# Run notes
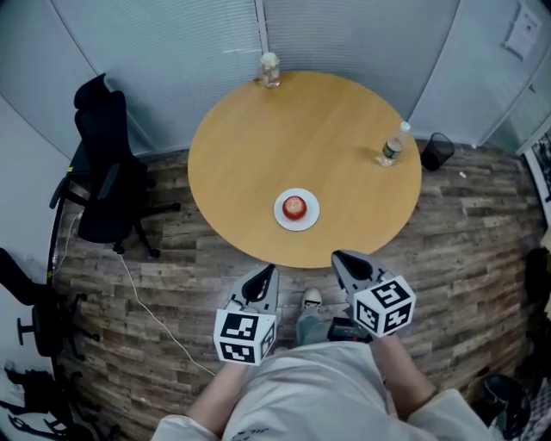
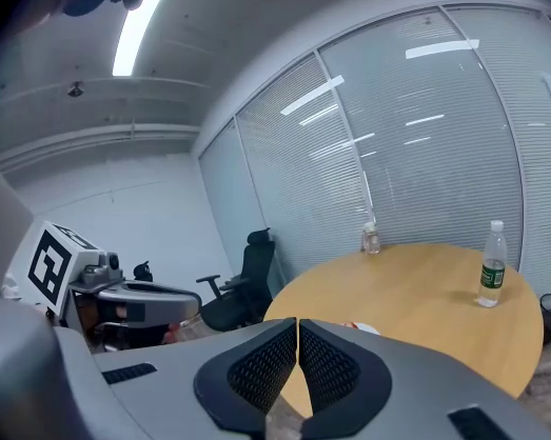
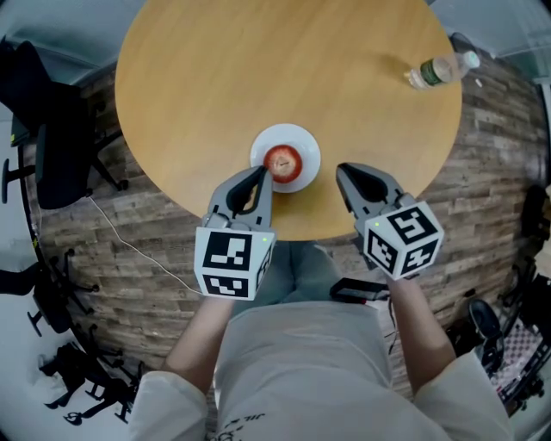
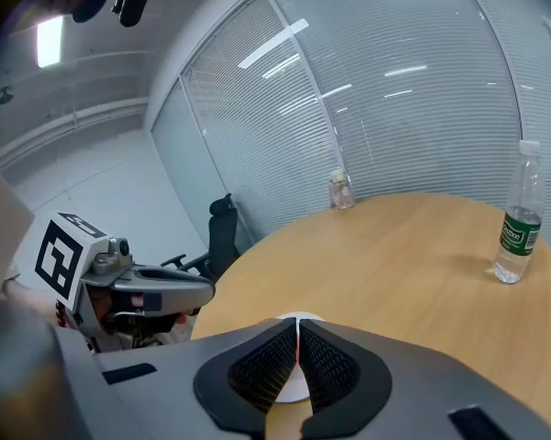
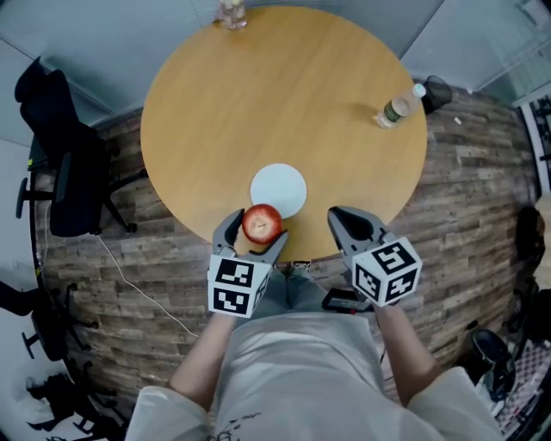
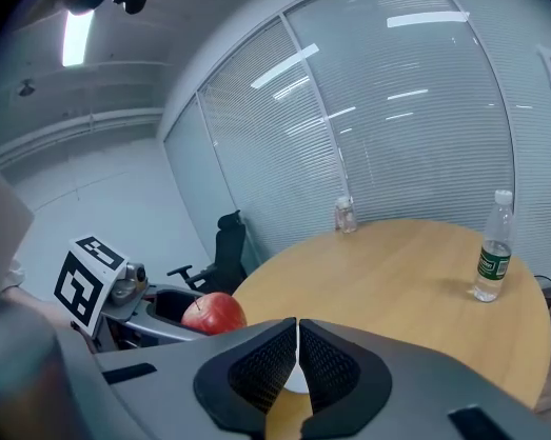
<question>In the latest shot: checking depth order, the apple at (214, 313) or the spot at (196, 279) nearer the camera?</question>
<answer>The apple at (214, 313)</answer>
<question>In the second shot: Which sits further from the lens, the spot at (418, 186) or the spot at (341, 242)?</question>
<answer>The spot at (341, 242)</answer>
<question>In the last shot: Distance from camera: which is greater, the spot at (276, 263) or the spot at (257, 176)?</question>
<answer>The spot at (257, 176)</answer>
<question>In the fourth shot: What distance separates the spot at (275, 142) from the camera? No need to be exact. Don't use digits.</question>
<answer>One thousand thirty-one millimetres</answer>
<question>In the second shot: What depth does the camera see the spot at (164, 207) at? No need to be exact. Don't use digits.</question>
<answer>Two thousand one hundred thirty-three millimetres</answer>
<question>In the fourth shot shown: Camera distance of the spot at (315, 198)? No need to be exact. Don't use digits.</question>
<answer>One thousand thirty-three millimetres</answer>
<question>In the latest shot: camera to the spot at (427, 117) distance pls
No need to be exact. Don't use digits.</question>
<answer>Five hundred forty-six millimetres</answer>
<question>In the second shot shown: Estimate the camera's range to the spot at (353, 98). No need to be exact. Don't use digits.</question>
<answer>Nine hundred fifteen millimetres</answer>
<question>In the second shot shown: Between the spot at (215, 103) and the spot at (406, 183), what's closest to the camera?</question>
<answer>The spot at (406, 183)</answer>
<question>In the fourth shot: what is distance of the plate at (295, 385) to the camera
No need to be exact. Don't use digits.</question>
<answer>One hundred thirty-nine millimetres</answer>
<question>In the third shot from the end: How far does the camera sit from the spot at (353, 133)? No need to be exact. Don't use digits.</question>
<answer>Seven hundred forty-seven millimetres</answer>
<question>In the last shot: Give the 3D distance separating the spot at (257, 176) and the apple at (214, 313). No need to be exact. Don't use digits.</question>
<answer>One thousand two hundred forty-eight millimetres</answer>
